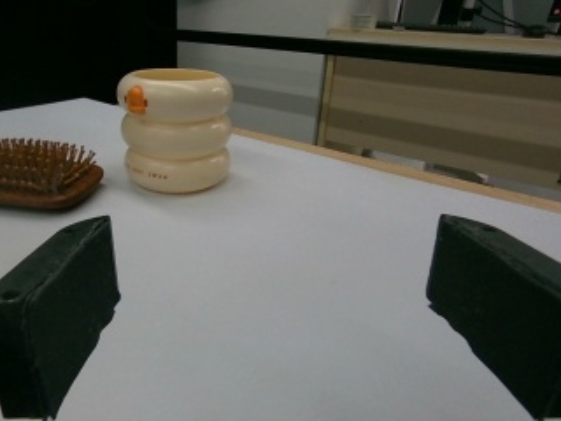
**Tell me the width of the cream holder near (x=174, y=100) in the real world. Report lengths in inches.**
3.9 inches.

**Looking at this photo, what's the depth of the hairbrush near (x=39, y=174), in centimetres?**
31.5 centimetres.

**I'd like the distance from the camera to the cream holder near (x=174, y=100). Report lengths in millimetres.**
310 millimetres.

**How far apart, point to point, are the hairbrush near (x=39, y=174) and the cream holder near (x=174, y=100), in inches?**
5.0 inches.

